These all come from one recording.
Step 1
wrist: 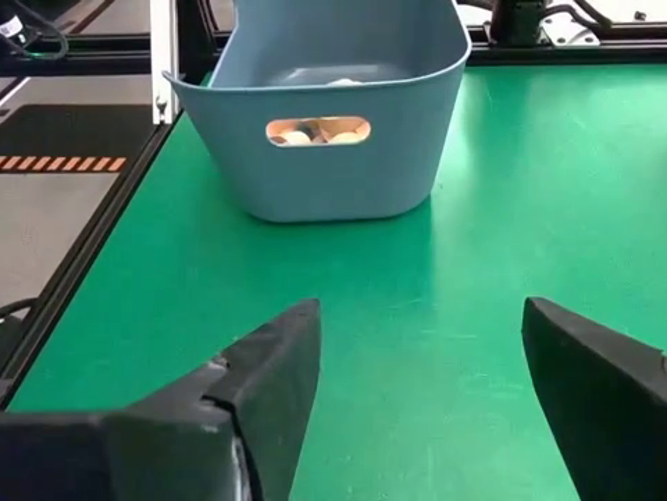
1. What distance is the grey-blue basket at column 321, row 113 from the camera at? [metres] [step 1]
0.256m
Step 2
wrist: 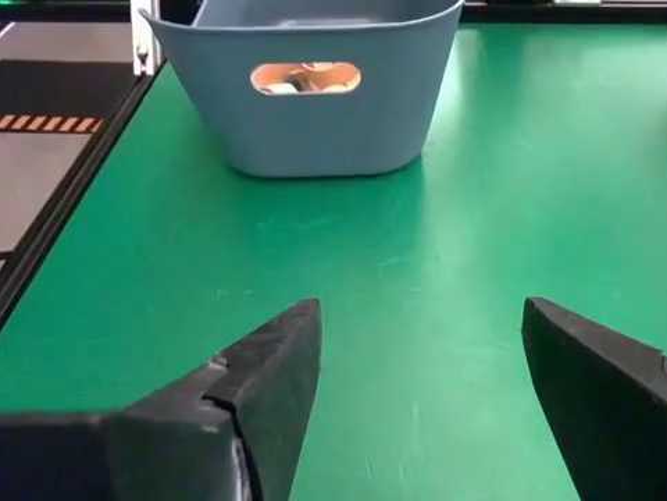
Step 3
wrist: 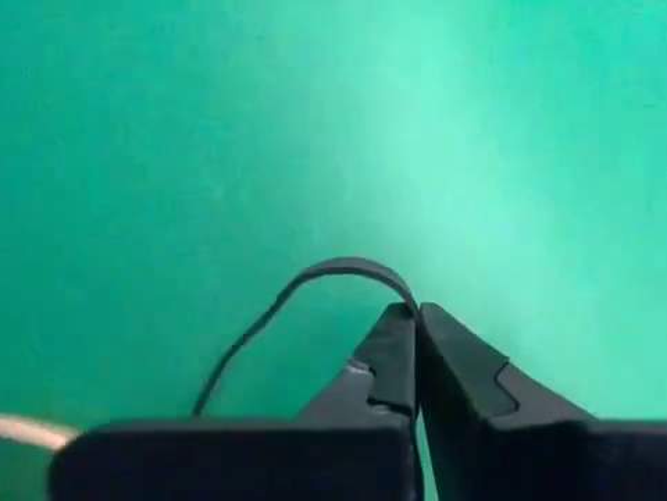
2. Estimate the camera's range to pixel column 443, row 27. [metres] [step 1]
0.338m
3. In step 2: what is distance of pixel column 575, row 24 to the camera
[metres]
0.456m
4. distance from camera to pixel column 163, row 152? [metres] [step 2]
0.368m
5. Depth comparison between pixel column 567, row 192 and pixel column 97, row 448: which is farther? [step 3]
Pixel column 567, row 192
